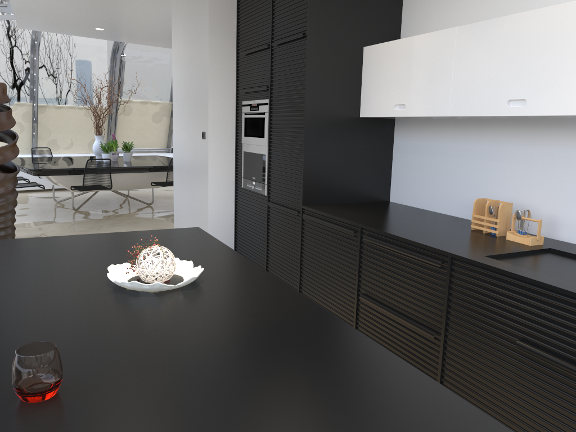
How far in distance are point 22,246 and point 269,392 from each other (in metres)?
1.70

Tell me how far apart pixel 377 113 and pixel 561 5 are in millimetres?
1449

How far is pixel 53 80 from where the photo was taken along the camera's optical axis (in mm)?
9972

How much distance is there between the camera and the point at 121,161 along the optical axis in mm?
8590

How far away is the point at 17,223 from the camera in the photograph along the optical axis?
6.93m

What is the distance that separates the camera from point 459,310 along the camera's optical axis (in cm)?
238

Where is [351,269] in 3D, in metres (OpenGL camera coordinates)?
(0.41, -0.34, -3.18)

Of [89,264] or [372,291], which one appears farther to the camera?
[372,291]

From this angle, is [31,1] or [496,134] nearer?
[496,134]

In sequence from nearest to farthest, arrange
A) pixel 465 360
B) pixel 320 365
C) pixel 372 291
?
pixel 320 365, pixel 465 360, pixel 372 291

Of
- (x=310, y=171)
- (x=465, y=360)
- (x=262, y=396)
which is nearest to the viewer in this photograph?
(x=262, y=396)

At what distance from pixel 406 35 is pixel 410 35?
0.15 ft

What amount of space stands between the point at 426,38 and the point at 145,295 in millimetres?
2418

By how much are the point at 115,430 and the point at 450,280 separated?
6.10 ft

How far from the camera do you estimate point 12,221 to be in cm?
587

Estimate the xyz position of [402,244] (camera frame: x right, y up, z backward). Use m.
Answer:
(0.63, -0.16, -2.73)

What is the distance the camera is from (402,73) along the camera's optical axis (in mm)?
3353

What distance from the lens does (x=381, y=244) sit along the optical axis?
2861 millimetres

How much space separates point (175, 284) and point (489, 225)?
6.20ft

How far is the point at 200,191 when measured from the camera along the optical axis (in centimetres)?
511

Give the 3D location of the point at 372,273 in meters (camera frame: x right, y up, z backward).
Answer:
(0.51, -0.35, -2.99)

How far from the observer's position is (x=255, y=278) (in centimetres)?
191
